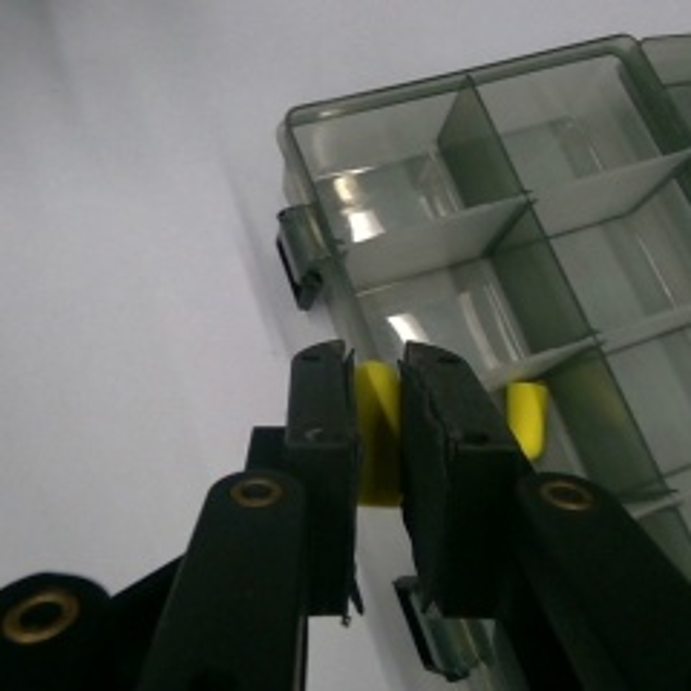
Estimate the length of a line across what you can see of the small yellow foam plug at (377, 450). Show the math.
Actual size ~ 2.1 cm
Endpoints: (377, 361), (377, 505)
Size in pixels = 505 - 361 = 144 px
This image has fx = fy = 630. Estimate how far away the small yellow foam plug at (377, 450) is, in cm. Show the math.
Depth = focal length * actual size / size in pixels = 630 * 2.1 / 144 = 9.2 cm
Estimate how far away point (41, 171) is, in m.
0.229
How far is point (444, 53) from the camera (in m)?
0.258
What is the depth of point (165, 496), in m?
0.200
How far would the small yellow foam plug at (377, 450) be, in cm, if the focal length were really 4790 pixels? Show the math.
Depth = focal length * actual size / size in pixels = 4790 * 2.1 / 144 = 69.9 cm
